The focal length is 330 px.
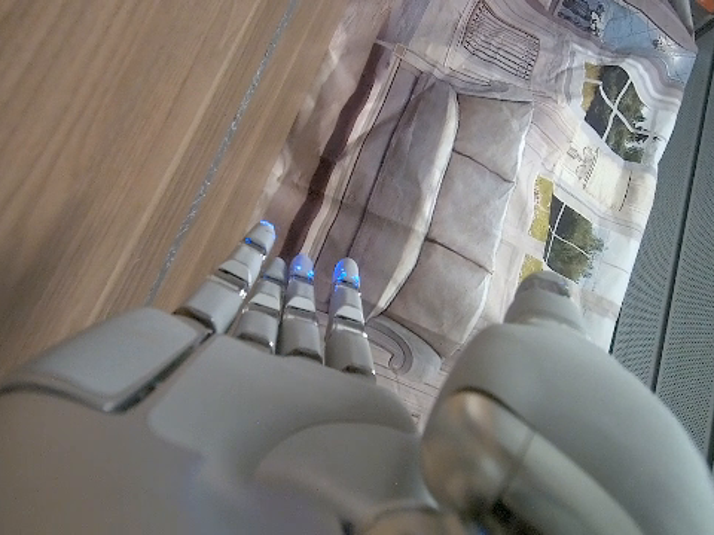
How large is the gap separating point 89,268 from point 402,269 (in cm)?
45.8

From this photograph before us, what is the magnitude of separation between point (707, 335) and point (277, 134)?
5.225ft

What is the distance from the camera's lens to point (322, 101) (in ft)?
2.193

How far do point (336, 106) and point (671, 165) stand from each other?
5.910 ft

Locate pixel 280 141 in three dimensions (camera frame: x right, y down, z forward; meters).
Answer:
(-0.145, -0.215, 0.613)

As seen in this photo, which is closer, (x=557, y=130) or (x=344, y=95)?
(x=344, y=95)

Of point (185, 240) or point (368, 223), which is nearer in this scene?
point (185, 240)

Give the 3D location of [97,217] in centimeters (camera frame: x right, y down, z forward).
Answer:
(-16.6, -2.9, 20.1)

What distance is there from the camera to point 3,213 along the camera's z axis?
14.0 centimetres

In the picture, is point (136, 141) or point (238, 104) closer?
point (136, 141)

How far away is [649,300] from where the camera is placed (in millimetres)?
1463

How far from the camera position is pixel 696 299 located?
131.9cm

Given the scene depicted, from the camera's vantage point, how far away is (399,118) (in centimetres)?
69.6

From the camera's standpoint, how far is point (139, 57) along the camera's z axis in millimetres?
185

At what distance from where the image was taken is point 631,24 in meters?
0.925

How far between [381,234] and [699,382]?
1342 millimetres

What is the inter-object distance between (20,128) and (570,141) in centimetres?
91.8

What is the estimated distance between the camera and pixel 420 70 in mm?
756

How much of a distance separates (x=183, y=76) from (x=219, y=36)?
0.053 meters

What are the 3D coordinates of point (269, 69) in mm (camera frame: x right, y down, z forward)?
(-108, -224, 406)

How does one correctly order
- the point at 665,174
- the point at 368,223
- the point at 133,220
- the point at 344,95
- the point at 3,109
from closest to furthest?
the point at 3,109 < the point at 133,220 < the point at 368,223 < the point at 344,95 < the point at 665,174

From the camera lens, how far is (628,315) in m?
1.509

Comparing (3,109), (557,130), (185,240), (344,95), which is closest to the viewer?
(3,109)
